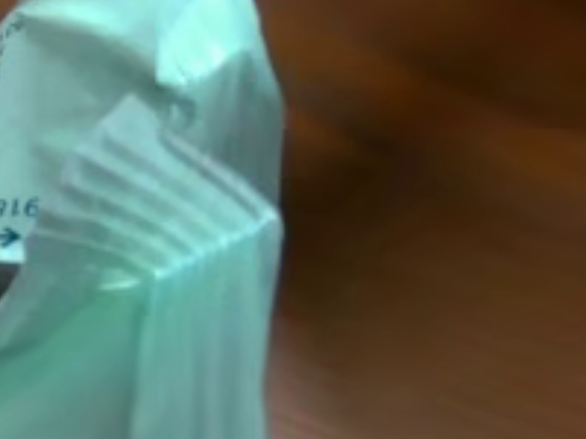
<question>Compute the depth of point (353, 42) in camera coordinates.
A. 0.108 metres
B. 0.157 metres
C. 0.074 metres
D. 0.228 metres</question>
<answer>D. 0.228 metres</answer>
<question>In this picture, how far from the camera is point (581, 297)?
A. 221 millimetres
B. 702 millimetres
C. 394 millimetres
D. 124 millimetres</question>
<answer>A. 221 millimetres</answer>
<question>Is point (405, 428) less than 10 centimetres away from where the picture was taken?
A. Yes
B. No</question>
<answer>B. No</answer>
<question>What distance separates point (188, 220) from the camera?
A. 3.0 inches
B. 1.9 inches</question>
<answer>A. 3.0 inches</answer>
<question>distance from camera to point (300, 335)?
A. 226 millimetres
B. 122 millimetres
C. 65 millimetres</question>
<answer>A. 226 millimetres</answer>
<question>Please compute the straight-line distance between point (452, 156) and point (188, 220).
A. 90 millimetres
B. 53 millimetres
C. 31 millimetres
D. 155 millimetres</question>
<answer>D. 155 millimetres</answer>
